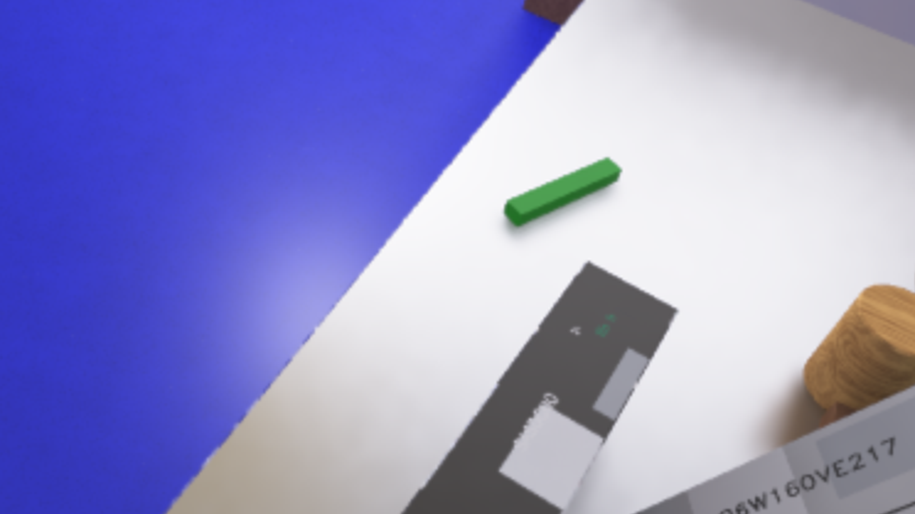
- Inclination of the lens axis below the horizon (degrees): 45°
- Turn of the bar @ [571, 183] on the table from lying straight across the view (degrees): 39°
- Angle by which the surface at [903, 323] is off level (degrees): 0°
